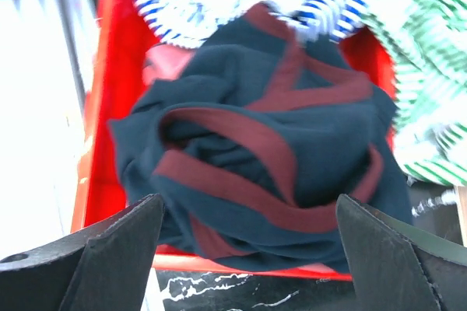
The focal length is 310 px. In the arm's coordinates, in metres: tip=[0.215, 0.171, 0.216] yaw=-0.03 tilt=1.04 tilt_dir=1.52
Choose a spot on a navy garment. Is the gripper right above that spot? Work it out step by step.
Navy garment: pixel (250, 144)
Where the gripper would land: (246, 205)
Offset right in the picture: about 0.002 m
Offset up in the picture: about 0.036 m
Picture right, in the arm's axes = (cos(yaw), sin(yaw)) = (cos(-0.03), sin(-0.03)) = (1.000, -0.030)
Picture up, in the arm's axes = (-sin(yaw), cos(yaw)) = (0.030, 1.000)
Move = offset right * picture right + offset up * picture up = 0.002 * (1.000, -0.030) + 0.036 * (0.030, 1.000) = (0.003, 0.036) m
Target = tip + move = (0.215, 0.171) + (0.003, 0.036) = (0.218, 0.207) m
Length of the move = sqrt(0.003^2 + 0.036^2) = 0.036 m
Lined up (within 0.02 m)? 0.036 >= 0.02, so no
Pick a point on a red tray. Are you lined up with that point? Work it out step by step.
Red tray: pixel (125, 40)
Where the gripper would land: (246, 205)
Offset right in the picture: about -0.126 m
Offset up in the picture: about 0.178 m
Picture right, in the arm's axes = (cos(yaw), sin(yaw)) = (cos(-0.03), sin(-0.03)) = (1.000, -0.030)
Picture up, in the arm's axes = (-sin(yaw), cos(yaw)) = (0.030, 1.000)
Move = offset right * picture right + offset up * picture up = -0.126 * (1.000, -0.030) + 0.178 * (0.030, 1.000) = (-0.121, 0.182) m
Target = tip + move = (0.215, 0.171) + (-0.121, 0.182) = (0.094, 0.353) m
Length of the move = sqrt((-0.121)^2 + 0.182^2) = 0.219 m
Lined up (within 0.02 m)? 0.219 >= 0.02, so no
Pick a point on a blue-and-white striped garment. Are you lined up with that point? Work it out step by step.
Blue-and-white striped garment: pixel (172, 1)
Where the gripper would land: (246, 205)
Offset right in the picture: about -0.077 m
Offset up in the picture: about 0.217 m
Picture right, in the arm's axes = (cos(yaw), sin(yaw)) = (cos(-0.03), sin(-0.03)) = (1.000, -0.030)
Picture up, in the arm's axes = (-sin(yaw), cos(yaw)) = (0.030, 1.000)
Move = offset right * picture right + offset up * picture up = -0.077 * (1.000, -0.030) + 0.217 * (0.030, 1.000) = (-0.070, 0.219) m
Target = tip + move = (0.215, 0.171) + (-0.070, 0.219) = (0.145, 0.390) m
Length of the move = sqrt((-0.070)^2 + 0.219^2) = 0.230 m
Lined up (within 0.02 m)? 0.230 >= 0.02, so no
